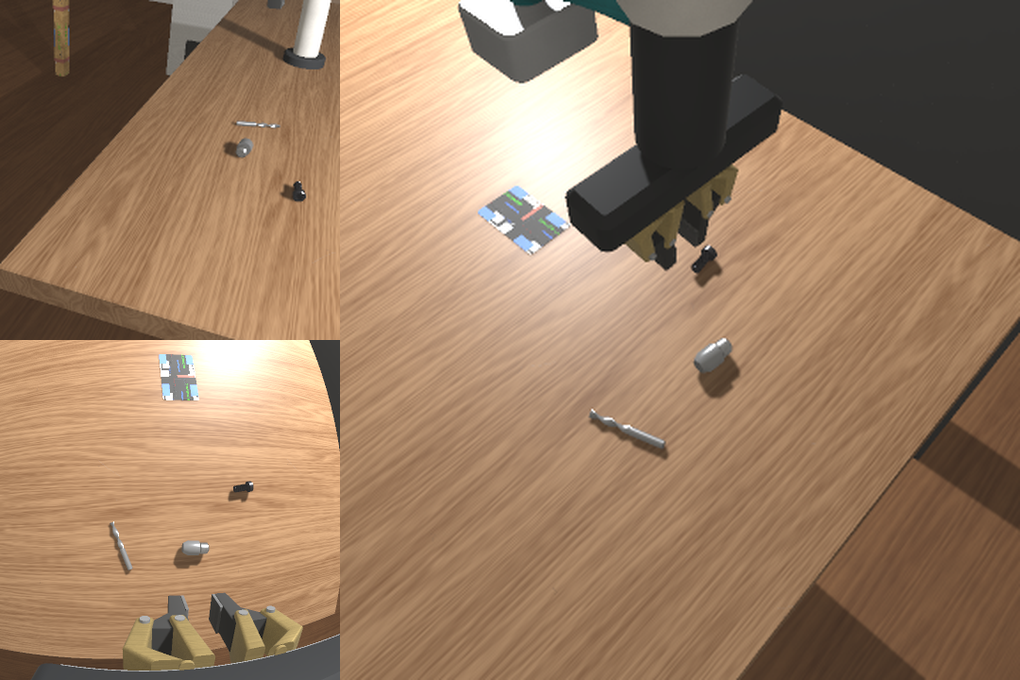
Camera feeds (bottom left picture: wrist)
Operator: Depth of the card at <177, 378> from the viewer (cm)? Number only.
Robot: 31.5
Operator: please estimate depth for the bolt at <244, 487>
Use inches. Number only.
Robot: 12.6
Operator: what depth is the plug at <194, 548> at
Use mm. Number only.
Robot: 301
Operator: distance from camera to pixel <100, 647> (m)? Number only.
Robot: 0.303
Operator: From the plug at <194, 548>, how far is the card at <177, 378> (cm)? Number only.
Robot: 25.0
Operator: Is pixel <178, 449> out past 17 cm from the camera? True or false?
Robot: True
